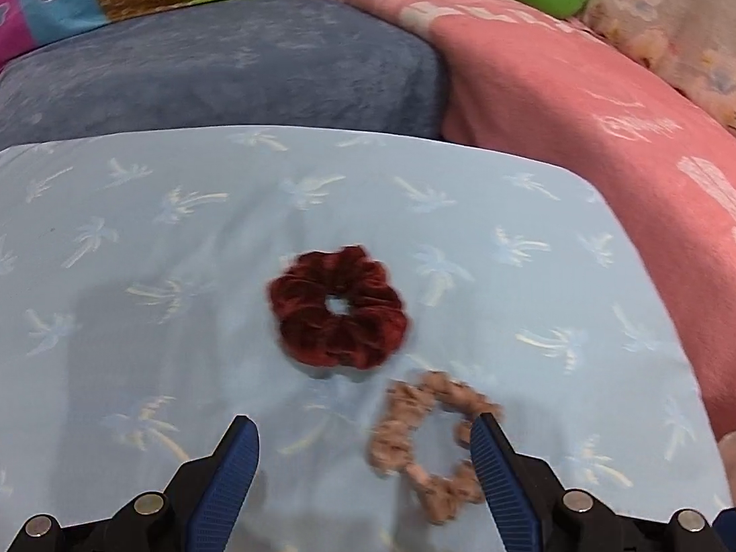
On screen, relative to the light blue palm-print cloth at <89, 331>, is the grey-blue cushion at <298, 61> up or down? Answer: Up.
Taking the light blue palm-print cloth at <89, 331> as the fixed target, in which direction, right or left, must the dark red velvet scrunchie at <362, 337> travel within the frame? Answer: Left.
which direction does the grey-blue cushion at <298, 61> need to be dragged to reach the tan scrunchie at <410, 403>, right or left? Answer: Right.
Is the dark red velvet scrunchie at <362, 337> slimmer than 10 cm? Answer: Yes.
